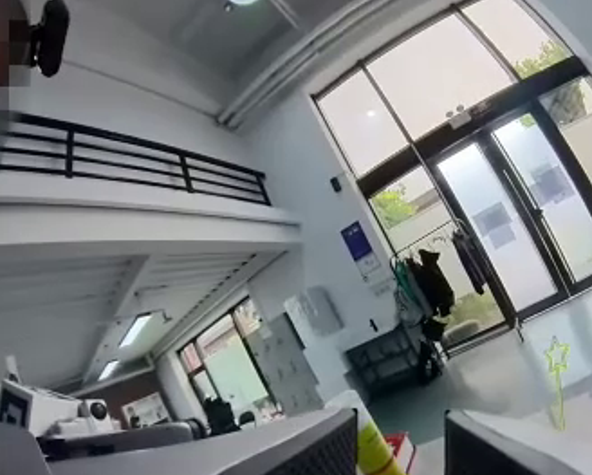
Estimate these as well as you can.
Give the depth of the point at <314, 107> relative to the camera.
Roughly 4.02 m.

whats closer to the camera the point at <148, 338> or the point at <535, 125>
the point at <535, 125>

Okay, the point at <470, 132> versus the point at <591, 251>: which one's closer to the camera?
It looks like the point at <591, 251> is nearer.

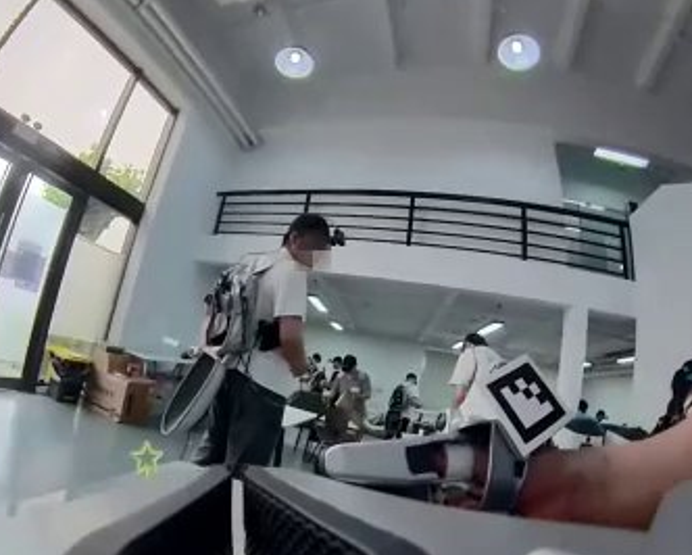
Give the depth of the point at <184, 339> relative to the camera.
Roughly 4.27 m.

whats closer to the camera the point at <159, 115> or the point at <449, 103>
the point at <159, 115>

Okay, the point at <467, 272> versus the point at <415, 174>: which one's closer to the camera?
It looks like the point at <467, 272> is nearer.

